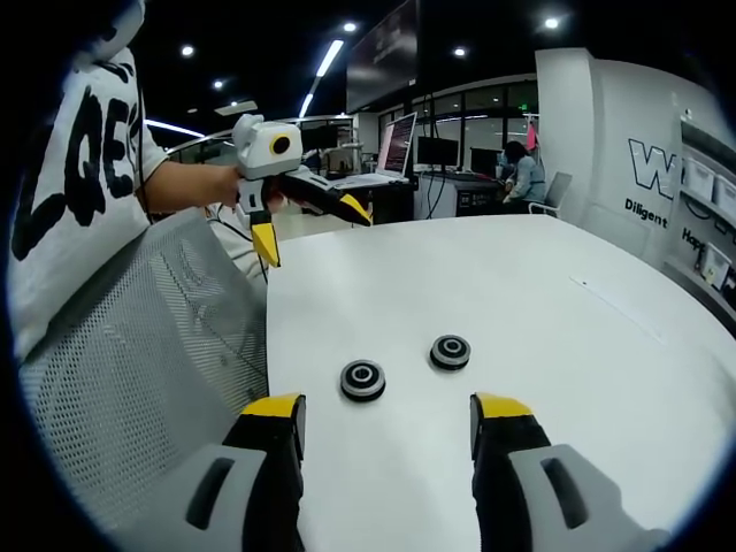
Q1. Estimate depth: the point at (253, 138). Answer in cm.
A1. 21.0 cm

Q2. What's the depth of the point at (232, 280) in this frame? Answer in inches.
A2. 11.9 in

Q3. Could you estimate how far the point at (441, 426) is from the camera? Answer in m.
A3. 0.183 m

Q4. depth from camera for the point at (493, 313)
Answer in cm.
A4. 32.1 cm

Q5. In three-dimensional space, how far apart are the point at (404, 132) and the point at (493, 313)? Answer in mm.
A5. 692 mm

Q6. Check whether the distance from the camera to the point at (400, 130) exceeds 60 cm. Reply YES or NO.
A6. YES

